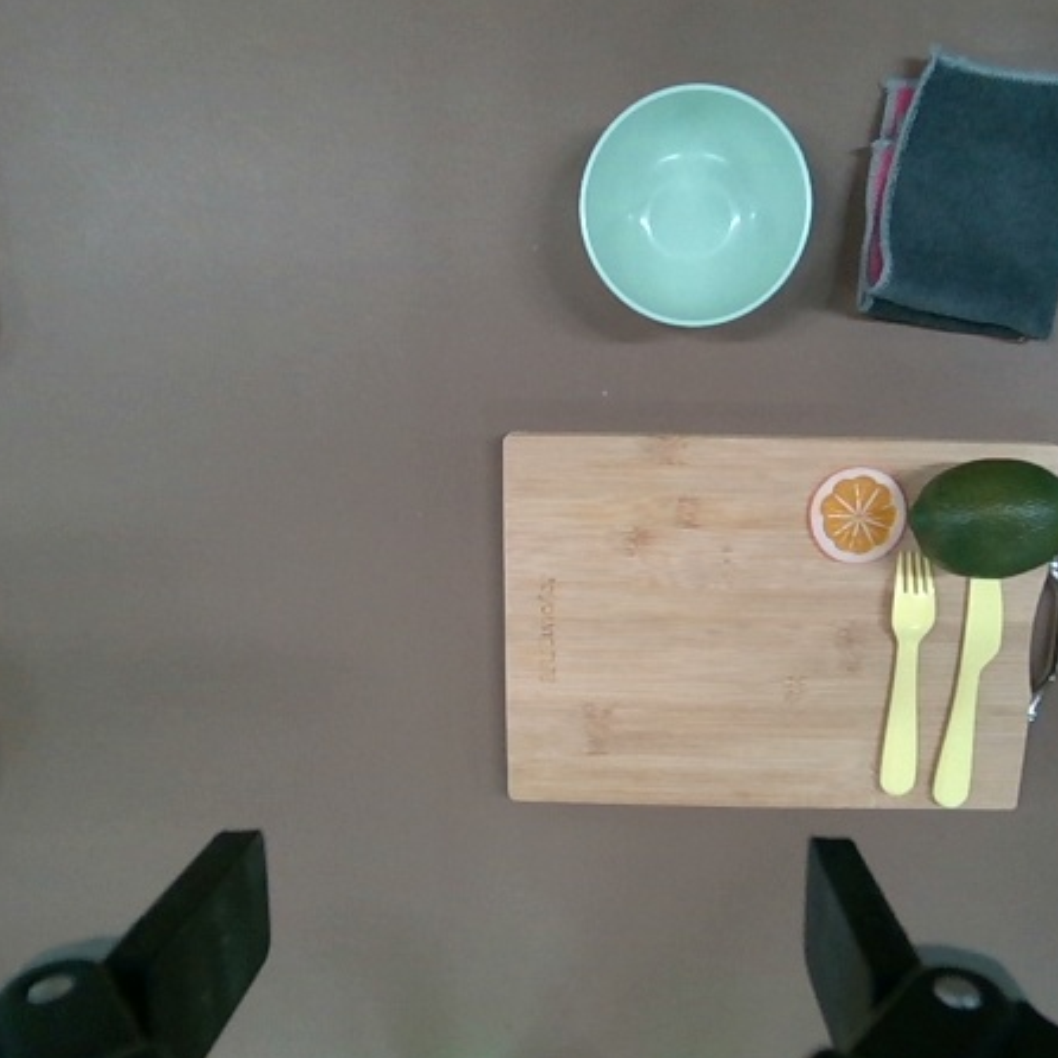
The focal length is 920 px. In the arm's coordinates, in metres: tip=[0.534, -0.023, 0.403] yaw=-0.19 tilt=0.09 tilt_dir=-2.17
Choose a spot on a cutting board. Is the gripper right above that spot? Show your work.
Cutting board: at (672, 641)
Spot straight below the gripper: (603, 496)
Offset right in the picture ≈ 0.041 m
Offset up in the picture ≈ -0.092 m
Picture right, in the arm's axes = (cos(yaw), sin(yaw)) = (cos(-0.19), sin(-0.19)) = (0.982, -0.189)
Picture up, in the arm's axes = (-sin(yaw), cos(yaw)) = (0.189, 0.982)
Move = offset right × picture right + offset up × picture up = 0.041 × (0.982, -0.189) + (-0.092) × (0.189, 0.982) = (0.023, -0.098) m
Goal = tip + move = (0.534, -0.023) + (0.023, -0.098) = (0.557, -0.121) m
Distance to move = √(0.023² + (-0.098)²) = 0.101 m
Lined up (within 0.02 m)? 0.101 ≥ 0.02, so no
